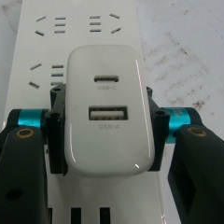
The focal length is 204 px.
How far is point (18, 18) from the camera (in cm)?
19.1
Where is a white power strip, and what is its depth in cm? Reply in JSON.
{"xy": [71, 27], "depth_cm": 14.5}
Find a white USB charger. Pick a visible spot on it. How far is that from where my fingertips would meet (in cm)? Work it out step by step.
Where the fingertips would meet: pixel (99, 123), depth ≈ 11.2 cm
White USB charger: pixel (109, 117), depth ≈ 8.8 cm
Ahead = object depth - fingertip depth = 8.8 - 11.2 = -2.4 cm
Right of the fingertips ≈ 0.3 cm
Down from the fingertips ≈ -0.4 cm
Straight-line distance = sqrt(ahead^2 + right^2 + down^2) = sqrt((-2.4)^2 + 0.3^2 + (-0.4)^2) = 2.5 cm
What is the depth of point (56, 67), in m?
0.133
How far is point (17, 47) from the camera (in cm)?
14.0
